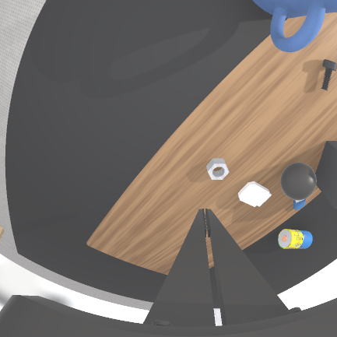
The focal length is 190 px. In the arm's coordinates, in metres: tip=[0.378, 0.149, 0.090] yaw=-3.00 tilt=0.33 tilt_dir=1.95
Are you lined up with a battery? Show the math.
Battery: at (294, 239)
Spot straight below the gripper: (195, 162)
Offset right in the picture ≈ 0.158 m
Offset up in the picture ≈ -0.134 m
Picture right, in the arm's axes = (cos(yaw), sin(yaw)) = (cos(-3.00), sin(-3.00)) = (-0.990, -0.141)
Picture up, in the arm's axes = (-sin(yaw), cos(yaw)) = (0.141, -0.990)
Move = offset right × picture right + offset up × picture up = 0.158 × (-0.990, -0.141) + (-0.134) × (0.141, -0.990) = (-0.175, 0.110) m
New position = tip + move = (0.378, 0.149) + (-0.175, 0.110) = (0.203, 0.259) m
Distance to move = √((-0.175)² + 0.110²) = 0.207 m
Lined up (within 0.02 m)? 0.207 ≥ 0.02, so no
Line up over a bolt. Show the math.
Bolt: at (327, 72)
Spot straight below the gripper: (195, 162)
Offset right in the picture ≈ 0.125 m
Offset up in the picture ≈ 0.104 m
Picture right, in the arm's axes = (cos(yaw), sin(yaw)) = (cos(-3.00), sin(-3.00)) = (-0.990, -0.141)
Picture up, in the arm's axes = (-sin(yaw), cos(yaw)) = (0.141, -0.990)
Move = offset right × picture right + offset up × picture up = 0.125 × (-0.990, -0.141) + 0.104 × (0.141, -0.990) = (-0.109, -0.121) m
New position = tip + move = (0.378, 0.149) + (-0.109, -0.121) = (0.269, 0.028) m
Distance to move = √((-0.109)² + (-0.121)²) = 0.163 m
Lined up before moving (within 0.02 m)? 0.163 ≥ 0.02, so no
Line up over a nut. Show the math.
Nut: at (218, 173)
Spot straight below the gripper: (195, 162)
Offset right in the picture ≈ 0.024 m
Offset up in the picture ≈ -0.011 m
Picture right, in the arm's axes = (cos(yaw), sin(yaw)) = (cos(-3.00), sin(-3.00)) = (-0.990, -0.141)
Picture up, in the arm's axes = (-sin(yaw), cos(yaw)) = (0.141, -0.990)
Move = offset right × picture right + offset up × picture up = 0.024 × (-0.990, -0.141) + (-0.011) × (0.141, -0.990) = (-0.025, 0.008) m
New position = tip + move = (0.378, 0.149) + (-0.025, 0.008) = (0.353, 0.157) m
Distance to move = √((-0.025)² + 0.008²) = 0.026 m
Lined up before moving (within 0.02 m)? 0.026 ≥ 0.02, so no
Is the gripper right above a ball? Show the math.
Ball: at (298, 181)
Spot straight below the gripper: (195, 162)
Offset right in the picture ≈ 0.101 m
Offset up in the picture ≈ -0.004 m
Picture right, in the arm's axes = (cos(yaw), sin(yaw)) = (cos(-3.00), sin(-3.00)) = (-0.990, -0.141)
Picture up, in the arm's axes = (-sin(yaw), cos(yaw)) = (0.141, -0.990)
Move = offset right × picture right + offset up × picture up = 0.101 × (-0.990, -0.141) + (-0.004) × (0.141, -0.990) = (-0.101, -0.010) m
New position = tip + move = (0.378, 0.149) + (-0.101, -0.010) = (0.277, 0.139) m
Distance to move = √((-0.101)² + (-0.010)²) = 0.101 m
Lined up (within 0.02 m)? 0.101 ≥ 0.02, so no
